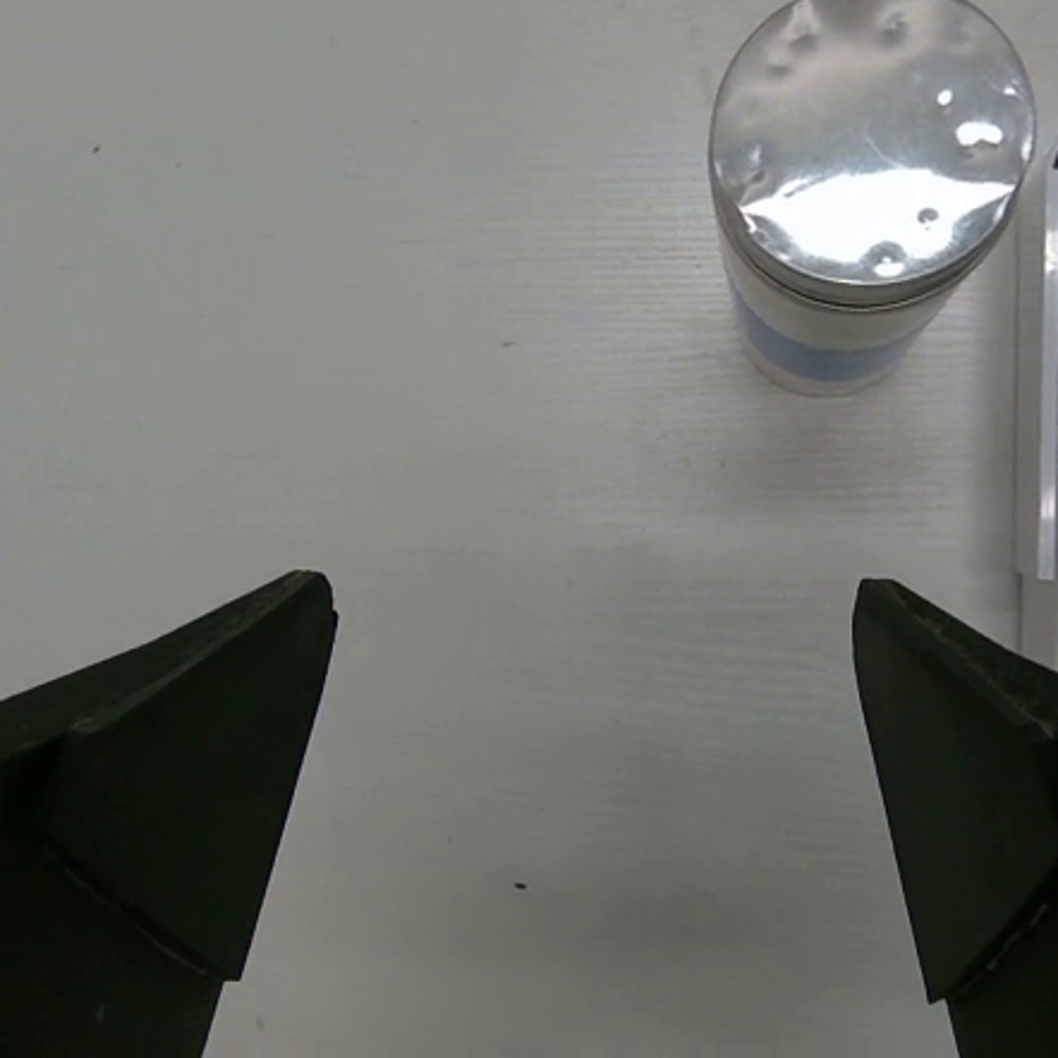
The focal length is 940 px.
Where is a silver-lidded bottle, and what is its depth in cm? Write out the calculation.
Pixel: (870, 137)
Edges: (728, 71), (968, 272)
Size in pixels = √((968 − 728)² + (272 − 71)²) = 313 px
Actual size ≈ 5.7 cm
Depth = focal length × actual size ÷ size in pixels = 940 × 5.7 ÷ 313 = 17.1 cm
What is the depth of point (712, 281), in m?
0.317
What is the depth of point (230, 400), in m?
0.345
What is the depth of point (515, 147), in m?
0.329
